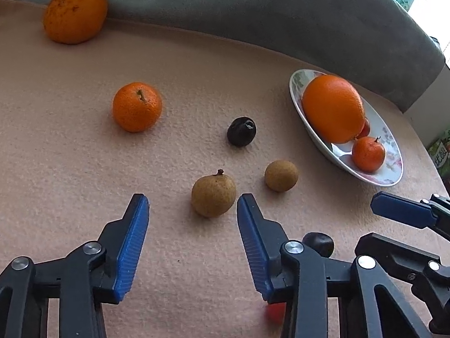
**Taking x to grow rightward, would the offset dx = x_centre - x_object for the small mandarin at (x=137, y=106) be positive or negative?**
positive

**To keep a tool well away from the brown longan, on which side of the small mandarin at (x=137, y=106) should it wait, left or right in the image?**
left

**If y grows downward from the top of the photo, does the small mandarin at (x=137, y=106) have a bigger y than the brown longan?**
no

